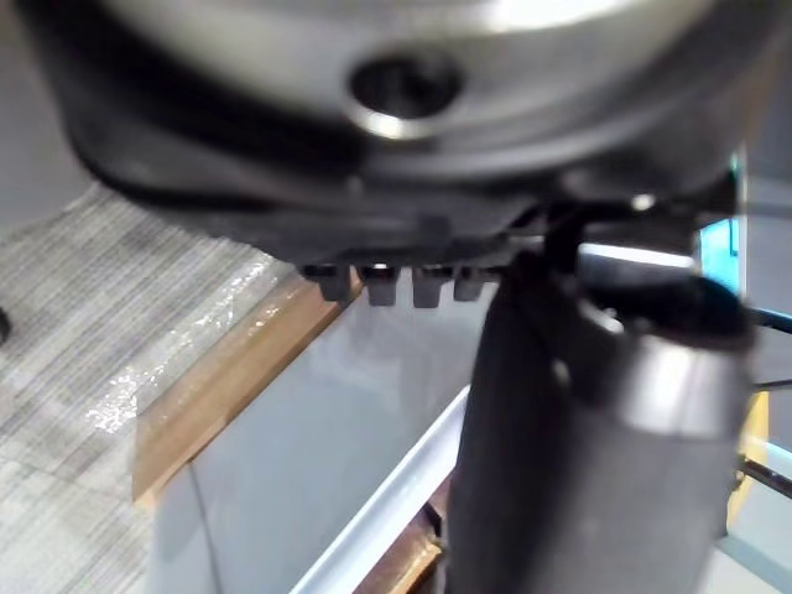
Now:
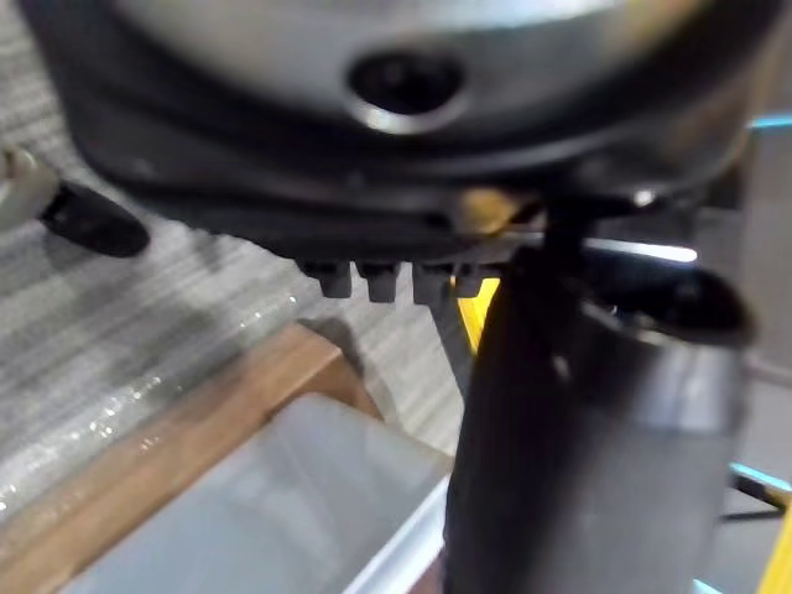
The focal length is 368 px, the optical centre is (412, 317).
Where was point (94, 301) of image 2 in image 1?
hidden
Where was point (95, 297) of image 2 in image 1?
hidden
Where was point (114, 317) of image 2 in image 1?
hidden
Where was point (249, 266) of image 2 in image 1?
hidden
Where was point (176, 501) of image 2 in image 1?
[291, 361]
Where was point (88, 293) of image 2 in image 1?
hidden
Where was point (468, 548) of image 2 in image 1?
on the gripper
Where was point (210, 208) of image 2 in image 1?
on the gripper
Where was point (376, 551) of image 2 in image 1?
hidden
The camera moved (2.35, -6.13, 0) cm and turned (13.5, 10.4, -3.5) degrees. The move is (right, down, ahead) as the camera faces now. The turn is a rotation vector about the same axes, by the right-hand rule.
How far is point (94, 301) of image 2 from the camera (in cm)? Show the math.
Same point in image 1: hidden, so can't triangulate
Estimated depth ≈ 55.2 cm
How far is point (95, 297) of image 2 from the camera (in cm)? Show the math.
Same point in image 1: hidden, so can't triangulate
Estimated depth ≈ 55.1 cm
